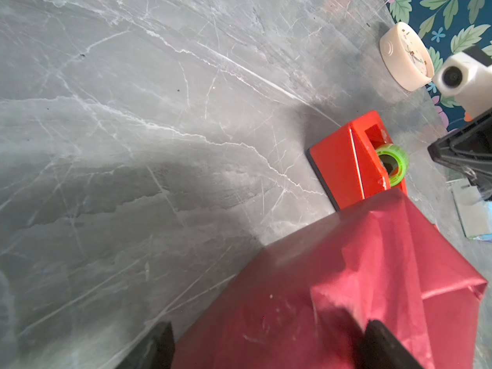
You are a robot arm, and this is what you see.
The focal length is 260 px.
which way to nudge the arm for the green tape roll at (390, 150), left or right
Looks like right.
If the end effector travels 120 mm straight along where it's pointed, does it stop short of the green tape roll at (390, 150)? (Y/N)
Y
